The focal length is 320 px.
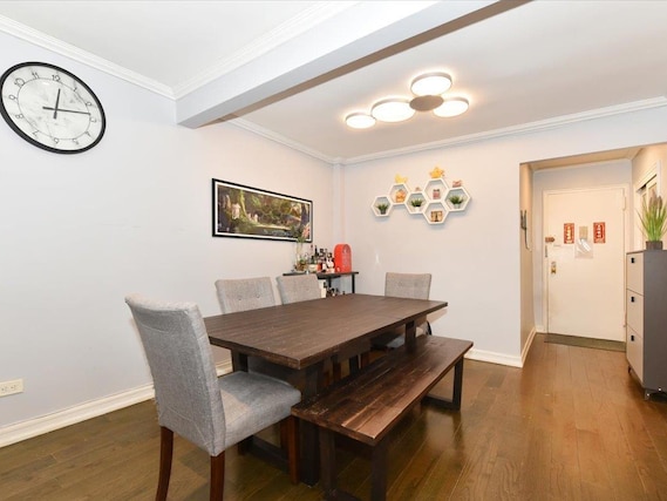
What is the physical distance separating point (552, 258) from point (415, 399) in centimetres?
405

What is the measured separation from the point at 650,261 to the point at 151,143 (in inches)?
158

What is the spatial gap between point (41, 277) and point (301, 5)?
7.49 feet

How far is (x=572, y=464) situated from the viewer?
5.71ft

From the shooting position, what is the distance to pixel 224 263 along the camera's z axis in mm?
3119

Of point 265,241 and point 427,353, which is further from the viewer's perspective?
point 265,241

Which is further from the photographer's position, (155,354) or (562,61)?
(562,61)

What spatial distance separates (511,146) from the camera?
3401 mm

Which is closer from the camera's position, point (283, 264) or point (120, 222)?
point (120, 222)

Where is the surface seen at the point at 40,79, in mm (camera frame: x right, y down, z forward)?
(-1853, -1083, 2074)

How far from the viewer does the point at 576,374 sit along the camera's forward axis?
3.02 metres

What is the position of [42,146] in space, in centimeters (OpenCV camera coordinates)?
(-184, -66, 207)

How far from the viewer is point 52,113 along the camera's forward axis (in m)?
2.12

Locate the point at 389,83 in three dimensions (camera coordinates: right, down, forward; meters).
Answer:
(0.44, -1.29, 2.51)

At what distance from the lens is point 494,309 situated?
348 cm

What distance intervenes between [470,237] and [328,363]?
2.39m

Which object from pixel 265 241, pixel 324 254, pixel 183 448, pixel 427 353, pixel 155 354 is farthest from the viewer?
pixel 324 254

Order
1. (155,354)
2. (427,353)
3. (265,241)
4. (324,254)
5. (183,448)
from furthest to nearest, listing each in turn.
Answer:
(324,254) → (265,241) → (427,353) → (183,448) → (155,354)

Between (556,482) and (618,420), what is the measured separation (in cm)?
103

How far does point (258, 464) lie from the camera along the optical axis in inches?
70.5

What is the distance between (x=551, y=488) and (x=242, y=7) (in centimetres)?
297

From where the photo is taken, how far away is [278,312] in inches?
90.0

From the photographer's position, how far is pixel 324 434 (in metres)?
1.47
